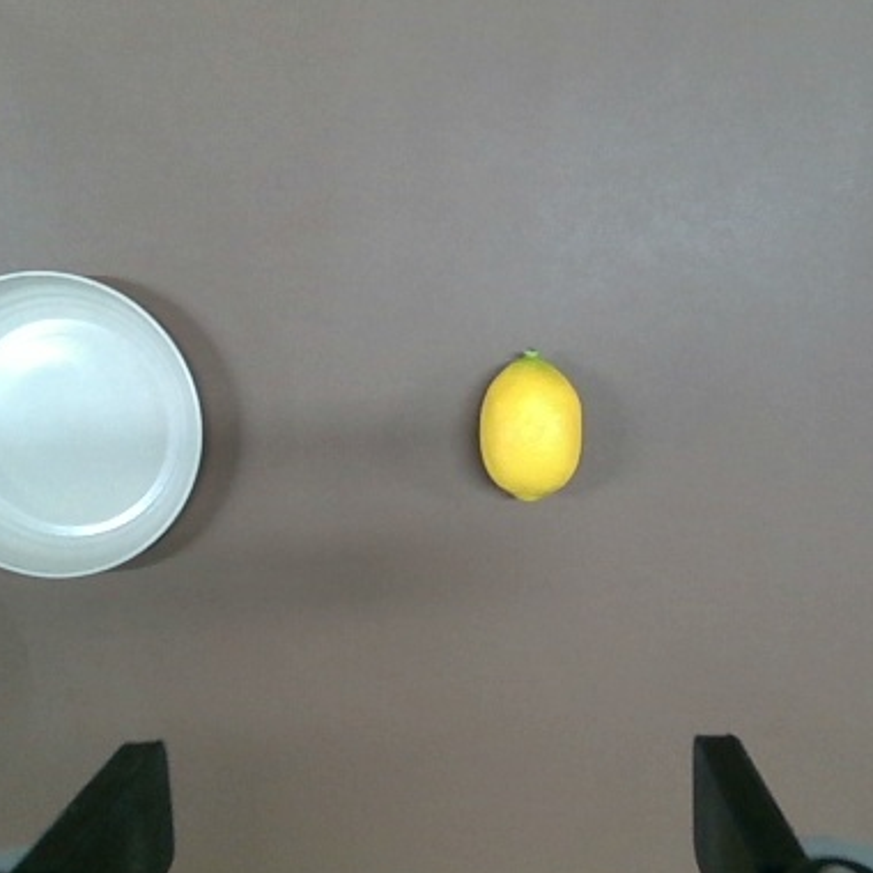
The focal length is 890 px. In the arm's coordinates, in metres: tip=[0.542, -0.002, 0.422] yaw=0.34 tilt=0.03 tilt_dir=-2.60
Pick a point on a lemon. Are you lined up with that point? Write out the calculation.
Lemon: at (529, 433)
Where the gripper would land: (486, 447)
Error right in the picture ≈ 0.025 m
Error up in the picture ≈ 0.011 m
Picture right, in the arm's axes = (cos(yaw), sin(yaw)) = (cos(0.34), sin(0.34)) = (0.943, 0.333)
Picture up, in the arm's axes = (-sin(yaw), cos(yaw)) = (-0.333, 0.943)
Move = error right × picture right + error up × picture up = 0.025 × (0.943, 0.333) + 0.011 × (-0.333, 0.943) = (0.020, 0.019) m
Goal = tip + move = (0.542, -0.002) + (0.020, 0.019) = (0.562, 0.017) m
Length of the move = √(0.020² + 0.019²) = 0.028 m
Lined up (within 0.02 m)? 0.028 ≥ 0.02, so no
